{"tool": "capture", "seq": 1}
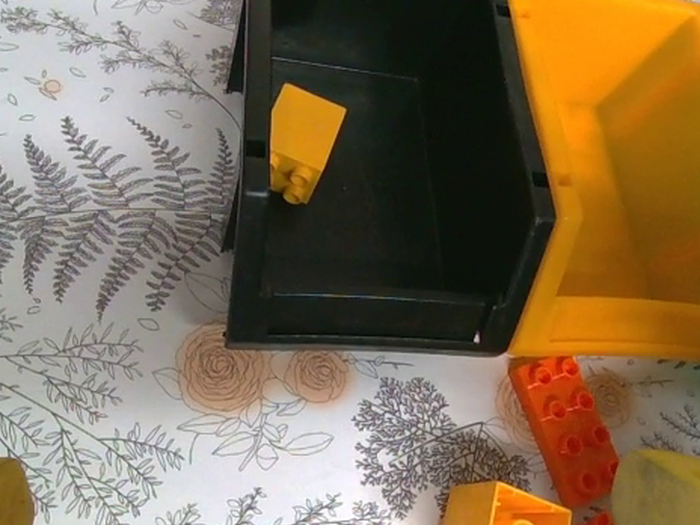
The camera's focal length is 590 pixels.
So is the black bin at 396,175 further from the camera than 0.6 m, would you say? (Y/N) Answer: N.
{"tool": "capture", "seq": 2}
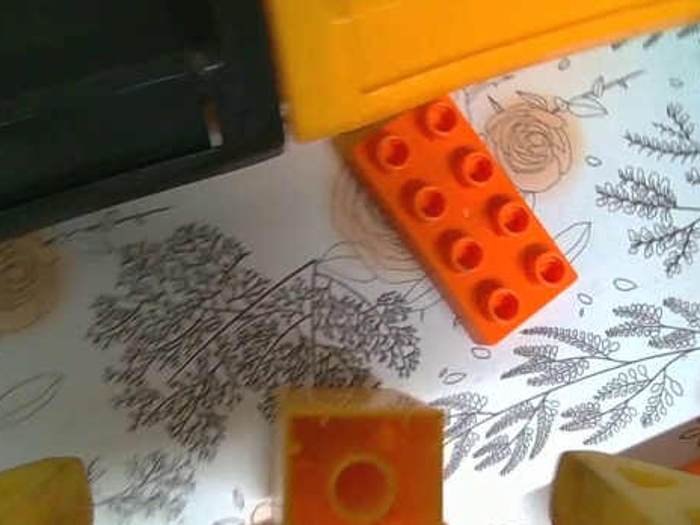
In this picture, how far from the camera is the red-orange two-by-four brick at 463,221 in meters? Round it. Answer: 0.16 m.
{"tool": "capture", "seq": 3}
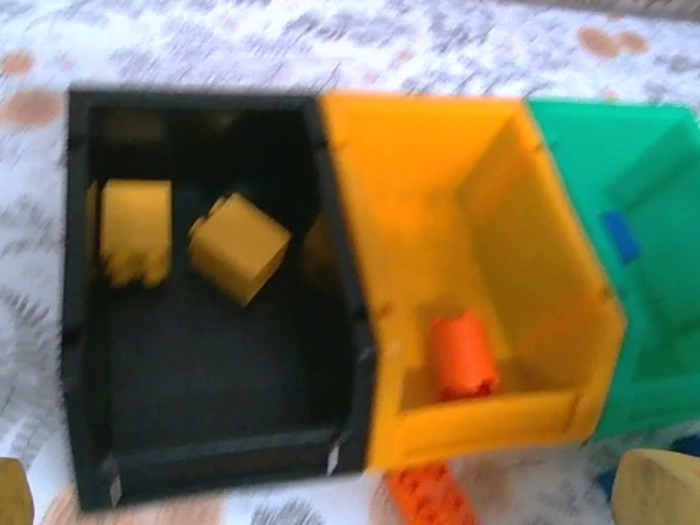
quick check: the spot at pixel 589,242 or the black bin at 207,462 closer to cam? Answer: The black bin at 207,462.
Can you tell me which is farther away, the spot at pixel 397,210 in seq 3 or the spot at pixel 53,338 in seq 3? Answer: The spot at pixel 397,210 in seq 3.
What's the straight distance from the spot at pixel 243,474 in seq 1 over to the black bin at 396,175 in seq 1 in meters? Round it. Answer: 0.17 m.
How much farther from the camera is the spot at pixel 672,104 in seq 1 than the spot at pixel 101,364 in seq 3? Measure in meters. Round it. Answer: 0.07 m.
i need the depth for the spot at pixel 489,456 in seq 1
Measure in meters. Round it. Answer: 0.27 m.
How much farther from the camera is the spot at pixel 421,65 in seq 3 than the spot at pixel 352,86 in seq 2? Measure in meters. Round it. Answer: 0.33 m.
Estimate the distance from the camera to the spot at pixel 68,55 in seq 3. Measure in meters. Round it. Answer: 0.36 m.
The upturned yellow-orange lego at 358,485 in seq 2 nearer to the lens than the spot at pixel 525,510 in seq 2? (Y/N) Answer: Y.
